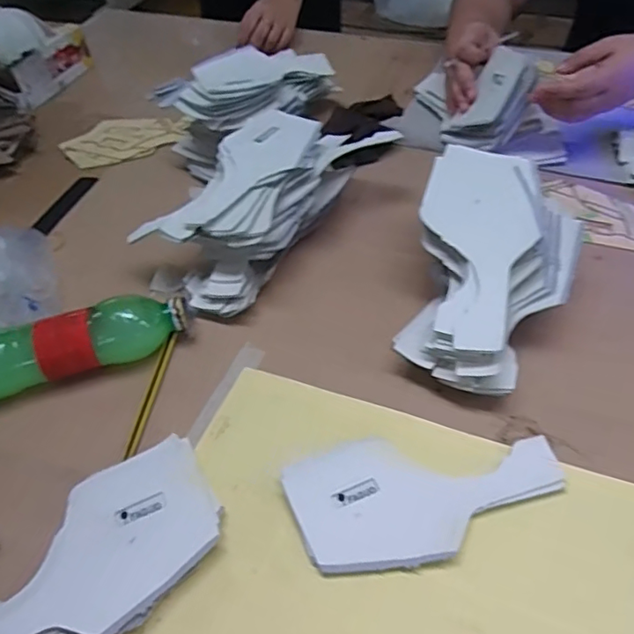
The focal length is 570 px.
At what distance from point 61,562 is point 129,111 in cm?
64.9

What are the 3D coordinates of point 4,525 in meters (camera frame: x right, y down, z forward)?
(-0.241, 0.161, 0.441)

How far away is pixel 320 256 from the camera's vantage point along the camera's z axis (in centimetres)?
57.8

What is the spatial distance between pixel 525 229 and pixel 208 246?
288mm

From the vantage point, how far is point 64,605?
365 millimetres

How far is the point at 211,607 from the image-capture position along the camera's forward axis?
0.380 m

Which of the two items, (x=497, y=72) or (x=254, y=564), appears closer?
(x=254, y=564)

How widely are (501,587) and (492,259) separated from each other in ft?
0.777

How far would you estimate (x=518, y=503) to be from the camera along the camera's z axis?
404mm

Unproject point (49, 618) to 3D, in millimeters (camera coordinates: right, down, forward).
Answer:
(-169, 191, 361)

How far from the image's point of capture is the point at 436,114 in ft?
2.399

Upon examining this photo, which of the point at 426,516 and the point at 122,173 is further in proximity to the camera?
the point at 122,173

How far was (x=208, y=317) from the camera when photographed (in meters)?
0.540

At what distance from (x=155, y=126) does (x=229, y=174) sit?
0.934 feet

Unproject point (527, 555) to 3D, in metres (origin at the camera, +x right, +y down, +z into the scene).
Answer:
(0.142, 0.160, 0.383)

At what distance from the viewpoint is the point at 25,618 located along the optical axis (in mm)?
364

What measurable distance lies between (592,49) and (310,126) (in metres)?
0.306

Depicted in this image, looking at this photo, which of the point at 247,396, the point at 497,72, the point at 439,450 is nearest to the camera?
the point at 439,450

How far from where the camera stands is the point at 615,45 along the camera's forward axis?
0.590 meters

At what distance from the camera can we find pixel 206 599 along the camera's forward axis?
1.256 feet

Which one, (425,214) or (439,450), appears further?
(425,214)

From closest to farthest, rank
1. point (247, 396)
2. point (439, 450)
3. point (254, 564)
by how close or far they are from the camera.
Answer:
point (254, 564) → point (439, 450) → point (247, 396)

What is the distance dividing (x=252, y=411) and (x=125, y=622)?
0.575 feet
